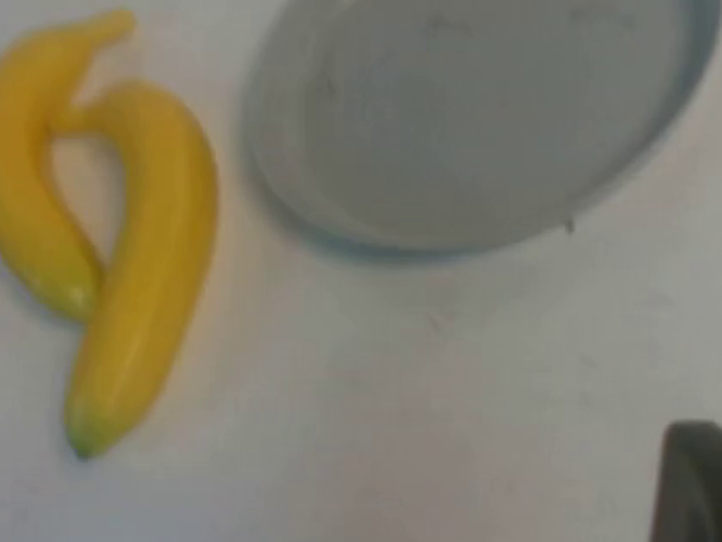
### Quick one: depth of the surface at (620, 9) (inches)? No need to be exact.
The camera is 17 inches from the surface at (620, 9).

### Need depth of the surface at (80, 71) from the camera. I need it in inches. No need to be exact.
About 20 inches.

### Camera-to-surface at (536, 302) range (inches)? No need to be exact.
I'd say 14 inches.

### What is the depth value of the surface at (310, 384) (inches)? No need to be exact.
15 inches or so.

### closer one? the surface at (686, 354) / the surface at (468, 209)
The surface at (686, 354).

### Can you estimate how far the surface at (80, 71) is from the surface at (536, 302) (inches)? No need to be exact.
~10 inches

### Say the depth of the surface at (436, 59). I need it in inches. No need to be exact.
18 inches or so.

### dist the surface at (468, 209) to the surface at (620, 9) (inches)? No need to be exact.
Around 4 inches.

